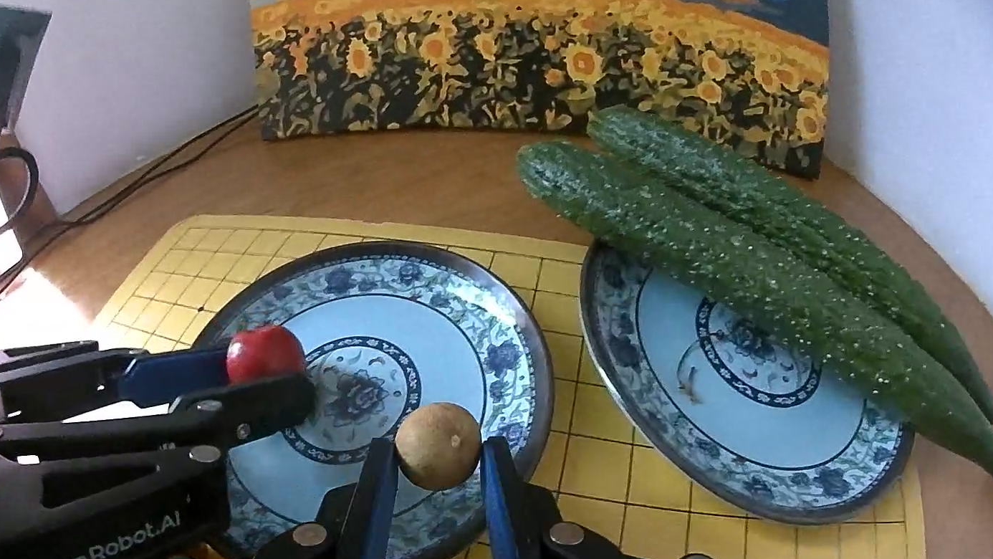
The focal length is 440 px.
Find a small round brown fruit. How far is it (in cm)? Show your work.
Location: (438, 444)
Endpoints: (431, 404), (449, 488)
Span in the image = sqrt((449 - 431)^2 + (488 - 404)^2) = 86 px
Actual span: about 2.3 cm
Distance = focal length * actual span / span in the image = 440 * 2.3 / 86 = 11.8 cm
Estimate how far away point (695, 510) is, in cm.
12.2
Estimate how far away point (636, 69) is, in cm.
25.5
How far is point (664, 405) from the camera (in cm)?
14.0
